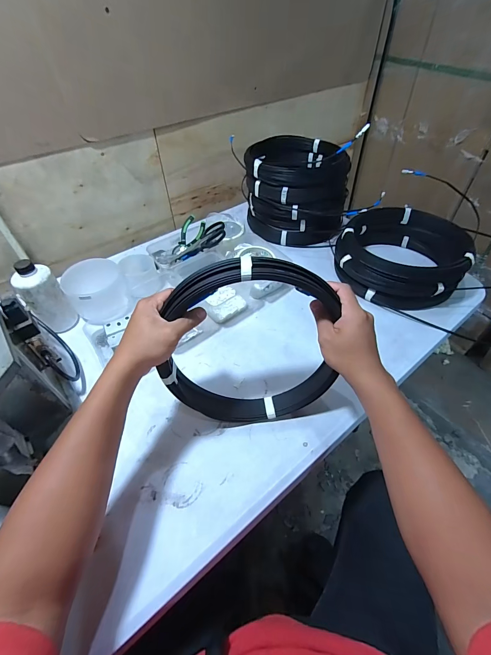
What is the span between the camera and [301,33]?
38.20 inches

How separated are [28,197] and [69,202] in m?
0.094

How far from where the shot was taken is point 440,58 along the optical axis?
1.011 m

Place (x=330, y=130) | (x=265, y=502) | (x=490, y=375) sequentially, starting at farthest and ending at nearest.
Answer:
(x=490, y=375)
(x=330, y=130)
(x=265, y=502)

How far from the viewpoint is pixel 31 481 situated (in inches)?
11.81

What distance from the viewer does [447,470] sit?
32.7 centimetres

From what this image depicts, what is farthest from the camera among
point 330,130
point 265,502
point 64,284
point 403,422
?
point 330,130

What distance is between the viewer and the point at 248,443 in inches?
19.17

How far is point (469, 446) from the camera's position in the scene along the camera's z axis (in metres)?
1.127

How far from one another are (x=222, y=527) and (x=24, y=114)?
914mm

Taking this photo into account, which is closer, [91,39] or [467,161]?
[91,39]

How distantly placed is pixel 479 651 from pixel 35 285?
29.77 inches

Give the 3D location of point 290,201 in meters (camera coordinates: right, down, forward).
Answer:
(0.116, -0.323, 0.763)

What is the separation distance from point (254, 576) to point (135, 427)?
0.734 metres

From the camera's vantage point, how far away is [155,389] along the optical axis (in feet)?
1.833

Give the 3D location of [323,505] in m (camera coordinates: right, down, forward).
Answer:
(0.271, 0.622, 1.043)

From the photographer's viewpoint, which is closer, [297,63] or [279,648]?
[279,648]

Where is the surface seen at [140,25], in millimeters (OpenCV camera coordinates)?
(-243, -695, 688)

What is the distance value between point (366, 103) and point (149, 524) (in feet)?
5.276

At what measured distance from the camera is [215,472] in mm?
458

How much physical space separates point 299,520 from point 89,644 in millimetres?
818

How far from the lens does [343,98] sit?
44.01 inches
